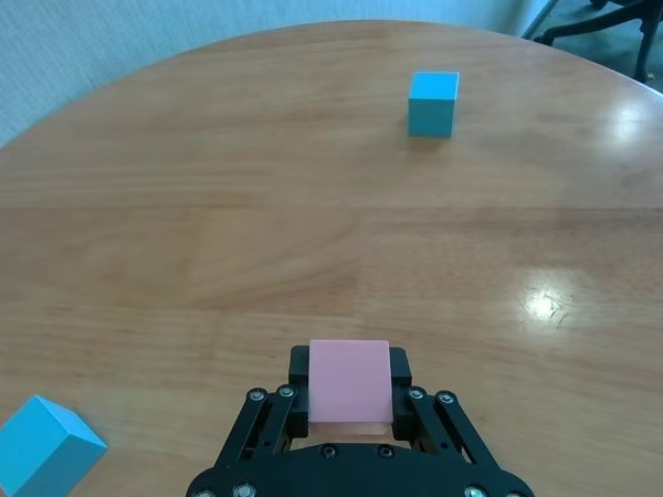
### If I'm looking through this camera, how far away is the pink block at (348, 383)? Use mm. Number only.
150

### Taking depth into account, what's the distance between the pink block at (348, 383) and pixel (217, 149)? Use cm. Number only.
23.3

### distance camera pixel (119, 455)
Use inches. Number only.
8.0

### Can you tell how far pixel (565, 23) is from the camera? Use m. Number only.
1.652

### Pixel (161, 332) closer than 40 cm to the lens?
yes

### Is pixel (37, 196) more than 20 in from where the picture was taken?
no

